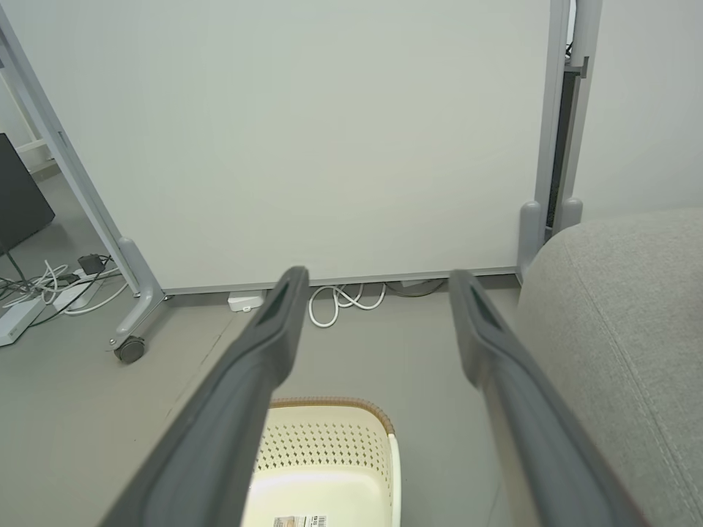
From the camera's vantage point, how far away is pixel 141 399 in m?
0.803

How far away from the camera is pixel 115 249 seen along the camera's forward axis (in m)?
1.094

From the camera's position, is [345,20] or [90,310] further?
[90,310]

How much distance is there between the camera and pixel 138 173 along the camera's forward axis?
0.814 meters

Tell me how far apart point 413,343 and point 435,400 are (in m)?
0.151

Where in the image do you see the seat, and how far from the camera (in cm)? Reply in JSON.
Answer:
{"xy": [611, 330], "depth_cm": 29.4}

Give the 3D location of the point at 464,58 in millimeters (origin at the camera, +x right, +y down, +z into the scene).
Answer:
(191, -348, 587)

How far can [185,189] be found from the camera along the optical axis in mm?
821

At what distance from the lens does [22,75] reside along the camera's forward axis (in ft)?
2.416

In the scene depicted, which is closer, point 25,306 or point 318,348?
point 318,348

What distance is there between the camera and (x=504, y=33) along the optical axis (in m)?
0.556

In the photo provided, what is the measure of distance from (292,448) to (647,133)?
2.709 ft

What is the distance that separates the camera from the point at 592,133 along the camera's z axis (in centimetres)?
61.8

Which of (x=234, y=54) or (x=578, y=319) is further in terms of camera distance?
(x=234, y=54)

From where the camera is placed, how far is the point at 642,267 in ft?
1.075

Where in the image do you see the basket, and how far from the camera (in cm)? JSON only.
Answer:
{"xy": [326, 447], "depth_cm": 55.7}

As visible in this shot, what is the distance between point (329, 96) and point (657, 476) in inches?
26.59

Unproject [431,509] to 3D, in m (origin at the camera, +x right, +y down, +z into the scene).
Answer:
(0.116, 0.360, 0.511)

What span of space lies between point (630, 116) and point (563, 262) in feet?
1.342
